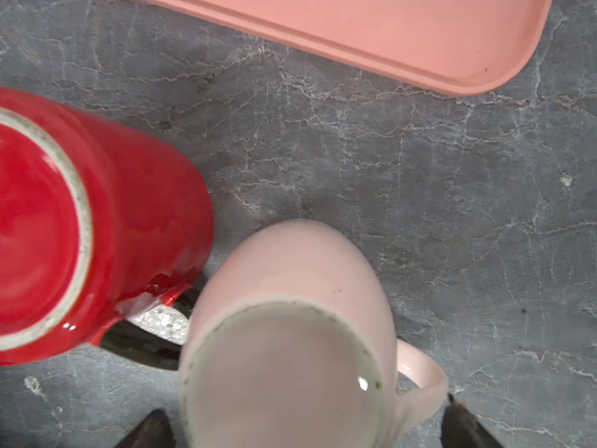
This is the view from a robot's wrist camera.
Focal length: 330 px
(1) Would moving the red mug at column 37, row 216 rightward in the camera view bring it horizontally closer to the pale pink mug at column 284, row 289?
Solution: Yes.
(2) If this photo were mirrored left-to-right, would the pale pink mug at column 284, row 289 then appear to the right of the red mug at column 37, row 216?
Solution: No.
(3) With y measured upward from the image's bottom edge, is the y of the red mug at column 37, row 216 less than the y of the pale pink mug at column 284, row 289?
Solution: No.
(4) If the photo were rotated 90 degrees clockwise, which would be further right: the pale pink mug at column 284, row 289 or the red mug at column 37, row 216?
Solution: The red mug.
